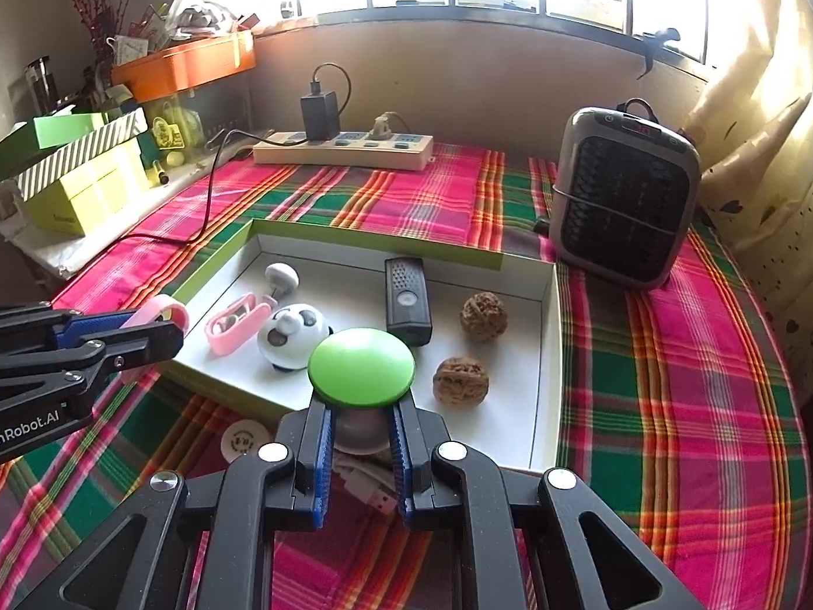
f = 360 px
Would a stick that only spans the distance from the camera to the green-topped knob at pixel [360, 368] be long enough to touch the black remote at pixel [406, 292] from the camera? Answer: no
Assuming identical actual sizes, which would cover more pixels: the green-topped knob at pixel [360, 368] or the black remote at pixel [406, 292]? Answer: the green-topped knob
